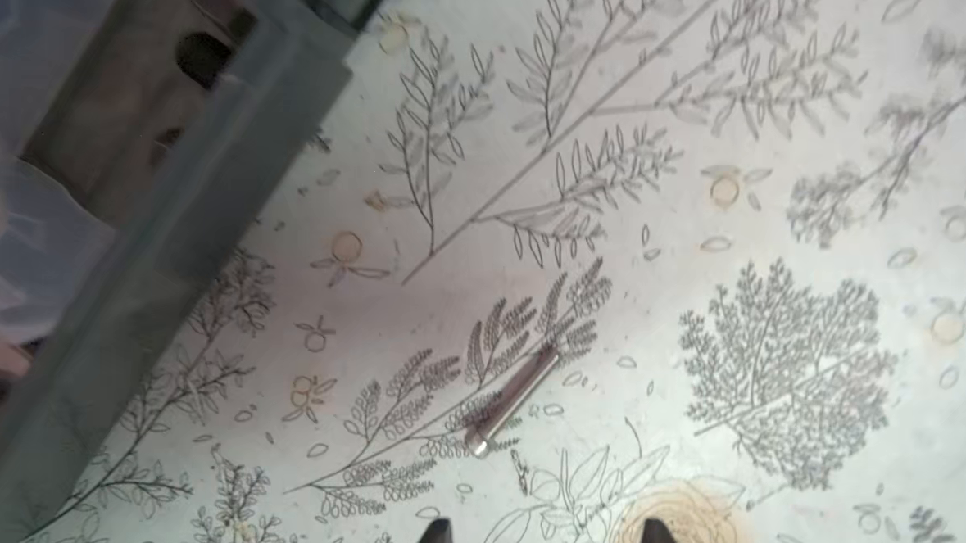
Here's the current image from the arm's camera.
the silver screw @ (513, 400) offset left or right ... 1.2cm left
the silver screw @ (513, 400) depth value ... 15.6cm
